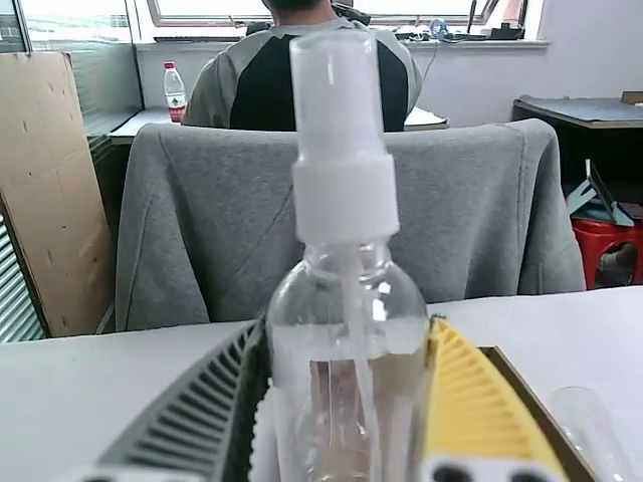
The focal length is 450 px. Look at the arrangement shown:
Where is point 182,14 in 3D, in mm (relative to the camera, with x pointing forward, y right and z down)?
(1883, -582, -946)

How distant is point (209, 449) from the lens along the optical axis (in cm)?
8.2

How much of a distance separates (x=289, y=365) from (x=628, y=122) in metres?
1.80

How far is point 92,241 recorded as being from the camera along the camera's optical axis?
1081 millimetres

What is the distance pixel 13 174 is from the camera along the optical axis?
78.9 centimetres

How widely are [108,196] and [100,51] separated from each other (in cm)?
46.7

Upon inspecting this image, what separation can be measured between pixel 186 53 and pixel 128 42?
8.70 inches

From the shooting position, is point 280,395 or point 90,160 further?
point 90,160

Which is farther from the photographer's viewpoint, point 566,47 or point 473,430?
point 566,47

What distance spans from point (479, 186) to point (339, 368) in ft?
1.45

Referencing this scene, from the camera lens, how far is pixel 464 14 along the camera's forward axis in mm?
2076

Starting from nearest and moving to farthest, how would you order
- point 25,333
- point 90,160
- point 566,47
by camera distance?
point 25,333 → point 90,160 → point 566,47

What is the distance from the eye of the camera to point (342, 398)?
108 mm

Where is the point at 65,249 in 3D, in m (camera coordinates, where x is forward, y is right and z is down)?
(0.954, -0.539, 0.014)

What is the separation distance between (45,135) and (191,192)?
607 mm

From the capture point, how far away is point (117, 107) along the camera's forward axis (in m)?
1.48

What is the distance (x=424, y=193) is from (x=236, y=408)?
434 millimetres

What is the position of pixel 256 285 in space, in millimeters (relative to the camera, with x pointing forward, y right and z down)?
(534, -78, 50)

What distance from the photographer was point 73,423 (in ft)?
1.19

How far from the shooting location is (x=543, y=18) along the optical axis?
6.619 ft

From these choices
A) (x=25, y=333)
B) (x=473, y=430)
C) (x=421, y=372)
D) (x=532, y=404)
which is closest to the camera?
(x=473, y=430)

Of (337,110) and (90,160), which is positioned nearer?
(337,110)

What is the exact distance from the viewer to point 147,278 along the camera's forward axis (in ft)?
1.67
